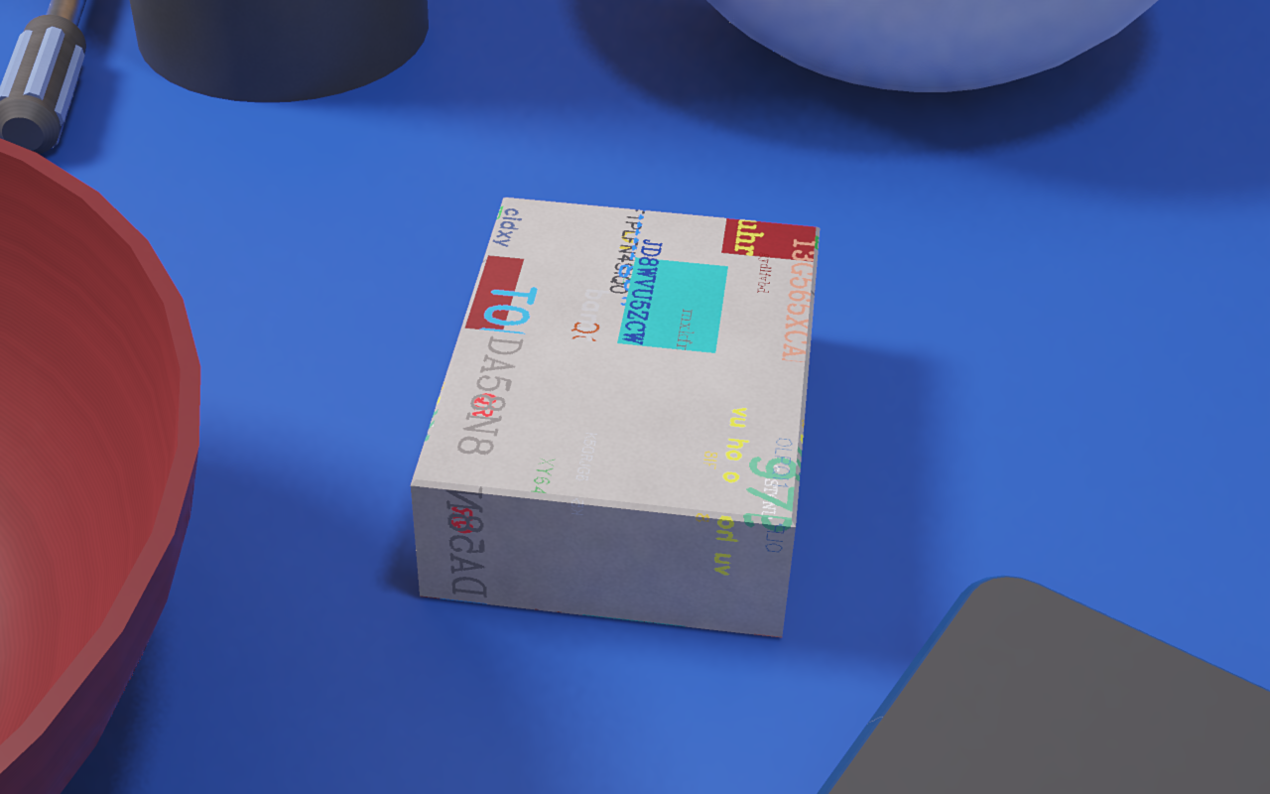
(1) Taking 500 mm as the threshold, is the screwdriver @ (43, 77) beyond it from the camera? Reply YES or NO.
Solution: NO
(2) Which object has the greater depth, the point at (745, 234) or the point at (1102, 662)?
Solution: The point at (745, 234)
(3) distance from the screwdriver @ (43, 77) to the box @ (623, 420), in millimetres?
Solution: 190 mm
